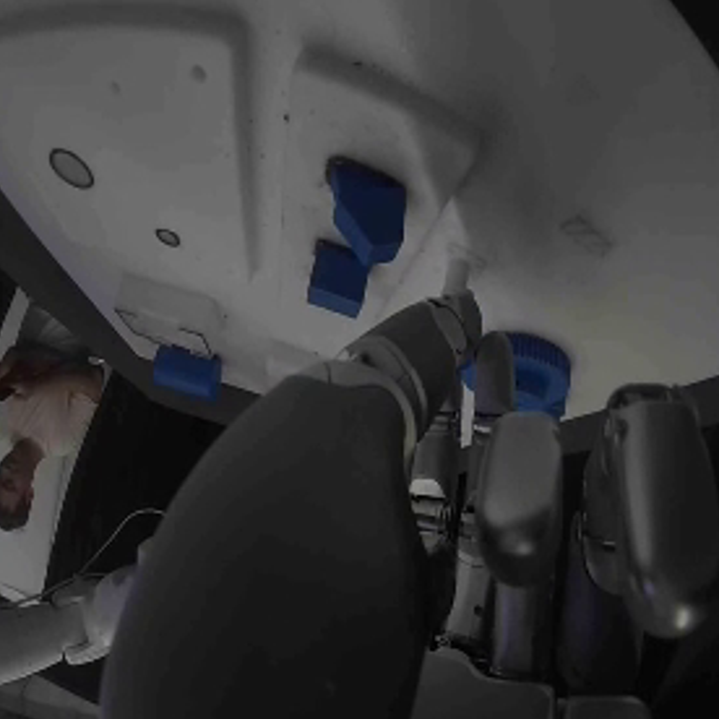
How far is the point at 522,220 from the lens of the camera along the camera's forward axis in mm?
112

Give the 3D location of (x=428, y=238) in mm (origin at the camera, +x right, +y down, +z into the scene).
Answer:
(26, -38, 134)

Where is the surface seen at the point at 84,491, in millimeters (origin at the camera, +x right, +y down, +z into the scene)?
(-1242, 415, 1260)

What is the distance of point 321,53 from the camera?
0.277ft

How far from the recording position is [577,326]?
14.6cm

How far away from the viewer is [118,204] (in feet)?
0.443

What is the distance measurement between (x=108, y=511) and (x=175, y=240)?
1.613 m

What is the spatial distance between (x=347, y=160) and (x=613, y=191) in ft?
0.266

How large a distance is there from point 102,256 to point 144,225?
8.0 cm

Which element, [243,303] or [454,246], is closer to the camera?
[454,246]

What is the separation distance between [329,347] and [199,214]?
11.6 centimetres

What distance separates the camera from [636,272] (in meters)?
0.107

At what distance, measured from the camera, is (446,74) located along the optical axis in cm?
8.2

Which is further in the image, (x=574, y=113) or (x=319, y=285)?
(x=319, y=285)

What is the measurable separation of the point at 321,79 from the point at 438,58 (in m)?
0.029

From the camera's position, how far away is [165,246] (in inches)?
6.27

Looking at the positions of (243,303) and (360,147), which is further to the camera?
(243,303)

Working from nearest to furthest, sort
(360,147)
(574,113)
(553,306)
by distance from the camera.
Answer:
(574,113) < (360,147) < (553,306)

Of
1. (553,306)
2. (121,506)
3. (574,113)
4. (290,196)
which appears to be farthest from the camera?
(121,506)

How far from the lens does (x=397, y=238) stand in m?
0.101

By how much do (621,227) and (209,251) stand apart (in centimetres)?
16.6

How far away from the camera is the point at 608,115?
0.238 ft

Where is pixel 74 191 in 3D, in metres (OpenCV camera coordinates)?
(-0.129, -0.068, 0.129)
